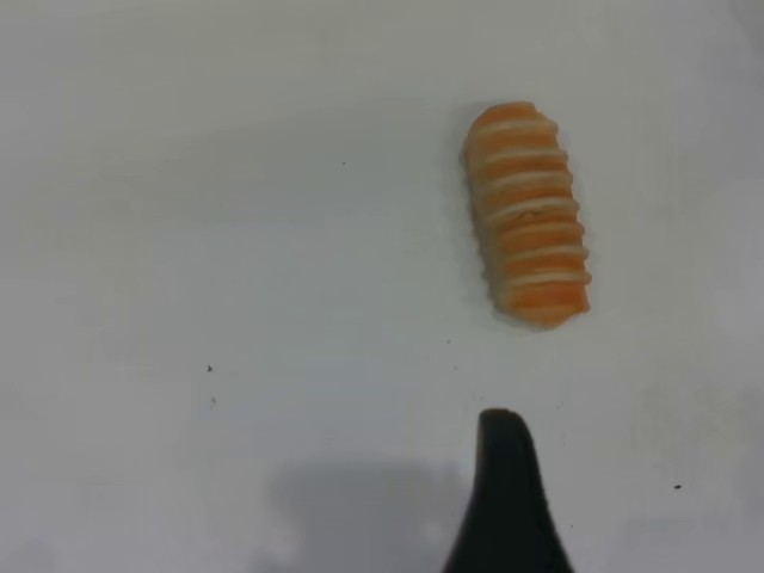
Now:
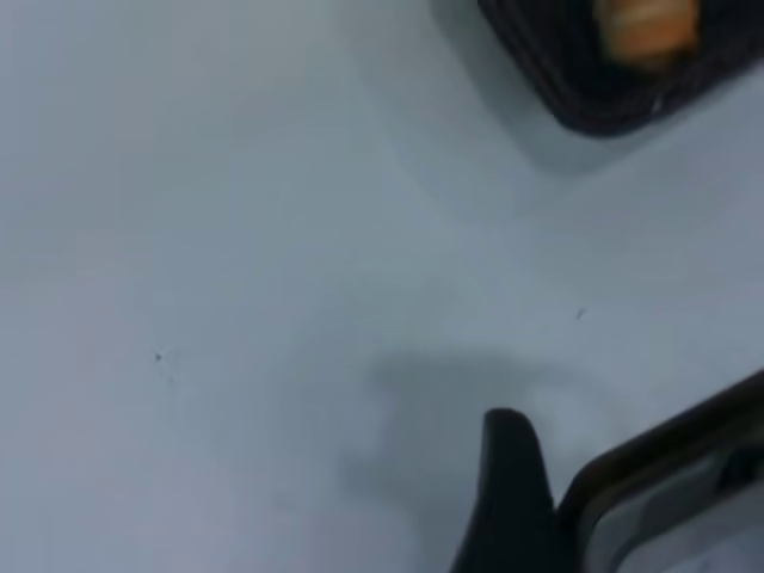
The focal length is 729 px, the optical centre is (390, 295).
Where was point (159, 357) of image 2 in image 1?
[211, 371]
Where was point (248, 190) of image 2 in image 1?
[372, 238]
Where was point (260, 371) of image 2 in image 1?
[312, 426]
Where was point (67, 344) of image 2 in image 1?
[121, 321]
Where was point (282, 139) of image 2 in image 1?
[424, 202]
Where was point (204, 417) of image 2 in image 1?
[233, 453]
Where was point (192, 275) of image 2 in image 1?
[281, 300]
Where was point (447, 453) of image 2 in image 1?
out of view
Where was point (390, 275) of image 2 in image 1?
[486, 377]
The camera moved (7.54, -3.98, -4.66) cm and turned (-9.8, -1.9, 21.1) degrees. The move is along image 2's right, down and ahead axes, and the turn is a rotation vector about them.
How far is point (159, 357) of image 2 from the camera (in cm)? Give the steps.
In image 1: (211, 371)
Lens distortion: small
Corrected for the turn = (211, 371) rotated by (9.8, 1.9, -21.1) degrees = (254, 303)
Shift in x = 254 − 159 = 95 px
Pixels from centre = 254 − 390 = -136 px
Depth = (focal length × move right − pixels from centre × move ahead) ÷ shift = (729 × 7.54 − (-136) × (-4.66)) ÷ 95 = (5496.66 − 633.76) ÷ 95 = 4862.9 ÷ 95 = 51.2 cm
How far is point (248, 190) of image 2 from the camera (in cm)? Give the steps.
In image 1: (372, 238)
Lens distortion: small
Corrected for the turn = (372, 238) rotated by (9.8, 1.9, -21.1) degrees = (353, 119)
Shift in x = 353 − 248 = 105 px
Pixels from centre = 353 − 390 = -37 px
Depth = (focal length × move right − pixels from centre × move ahead) ÷ shift = (729 × 7.54 − (-37) × (-4.66)) ÷ 105 = (5496.66 − 172.42) ÷ 105 = 5324.24 ÷ 105 = 50.7 cm
